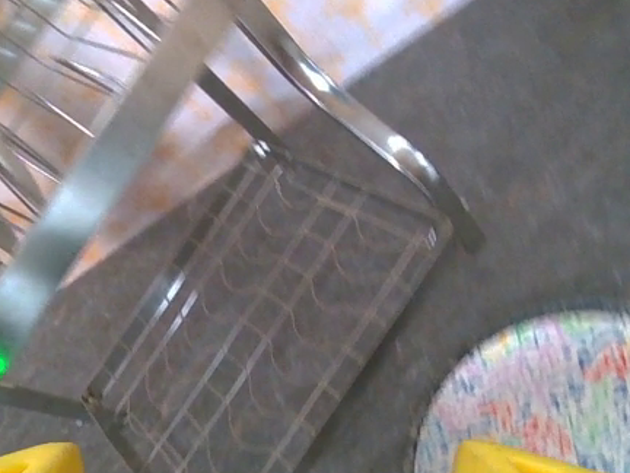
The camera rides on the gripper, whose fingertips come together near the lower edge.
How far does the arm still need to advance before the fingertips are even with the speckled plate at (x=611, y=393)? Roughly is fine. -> approximately 25 cm
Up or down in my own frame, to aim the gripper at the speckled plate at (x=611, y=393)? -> down
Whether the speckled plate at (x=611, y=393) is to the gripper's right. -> yes
